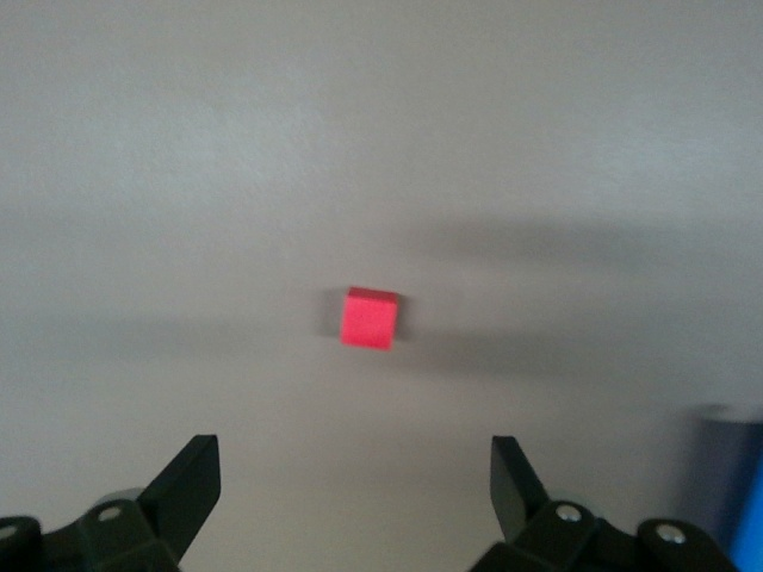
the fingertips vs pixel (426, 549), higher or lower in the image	higher
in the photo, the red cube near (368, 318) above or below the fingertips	above
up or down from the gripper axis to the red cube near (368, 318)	up
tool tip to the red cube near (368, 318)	15.1 centimeters
